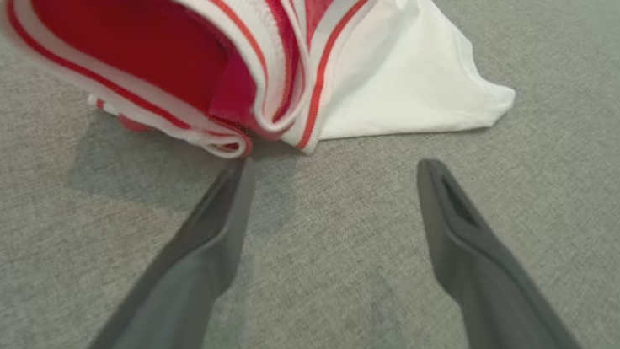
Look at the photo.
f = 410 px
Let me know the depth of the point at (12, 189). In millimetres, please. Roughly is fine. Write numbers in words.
One hundred thirty-three millimetres.

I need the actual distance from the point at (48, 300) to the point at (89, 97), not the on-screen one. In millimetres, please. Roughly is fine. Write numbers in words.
Seventy-eight millimetres.

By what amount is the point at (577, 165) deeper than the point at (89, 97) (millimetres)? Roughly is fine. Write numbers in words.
Forty-eight millimetres.

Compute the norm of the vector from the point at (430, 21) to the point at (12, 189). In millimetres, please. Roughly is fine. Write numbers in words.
Two hundred two millimetres.

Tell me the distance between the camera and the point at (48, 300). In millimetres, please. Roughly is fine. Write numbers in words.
One hundred seventeen millimetres.

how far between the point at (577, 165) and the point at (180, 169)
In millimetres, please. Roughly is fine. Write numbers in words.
One hundred ninety-two millimetres.

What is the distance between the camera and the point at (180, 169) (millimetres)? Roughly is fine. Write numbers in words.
One hundred fifty millimetres.

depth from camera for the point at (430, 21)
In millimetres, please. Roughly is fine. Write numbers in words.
Two hundred seventeen millimetres.

